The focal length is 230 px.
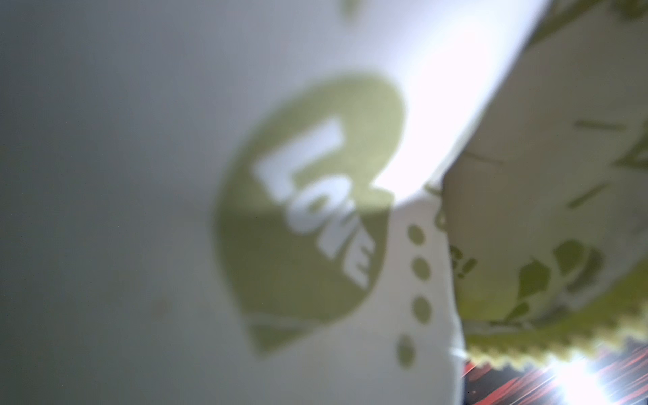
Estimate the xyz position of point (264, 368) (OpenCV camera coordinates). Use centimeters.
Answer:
(-1.7, 3.6, 5.5)

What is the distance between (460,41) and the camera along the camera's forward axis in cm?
4.9

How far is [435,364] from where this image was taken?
0.07 metres

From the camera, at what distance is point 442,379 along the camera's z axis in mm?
66

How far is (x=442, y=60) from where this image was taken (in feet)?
0.17

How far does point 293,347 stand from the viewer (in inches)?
2.32

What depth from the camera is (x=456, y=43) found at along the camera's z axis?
0.05m

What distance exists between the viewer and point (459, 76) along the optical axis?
0.179ft

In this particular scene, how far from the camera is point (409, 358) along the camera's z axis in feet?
0.26

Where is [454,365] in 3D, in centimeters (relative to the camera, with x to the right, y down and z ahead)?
(4.2, 5.1, 7.9)

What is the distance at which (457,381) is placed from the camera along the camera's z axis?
0.246ft
